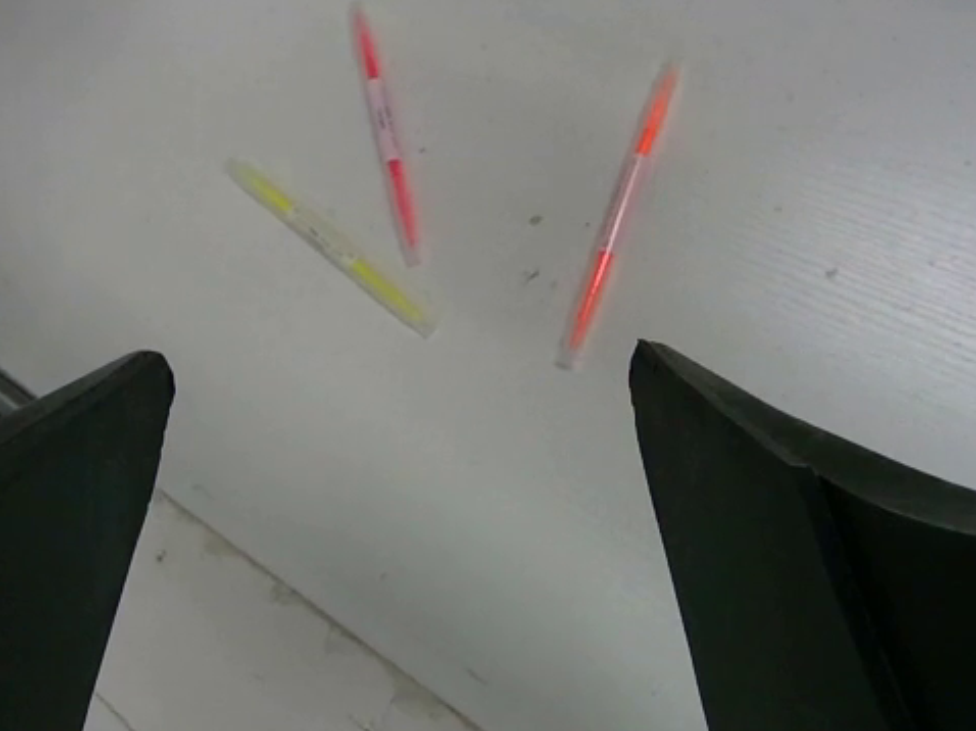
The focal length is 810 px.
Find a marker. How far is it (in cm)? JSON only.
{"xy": [638, 164], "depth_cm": 37.0}
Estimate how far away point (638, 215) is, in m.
0.368
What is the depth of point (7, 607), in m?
0.092
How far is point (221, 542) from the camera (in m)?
0.389
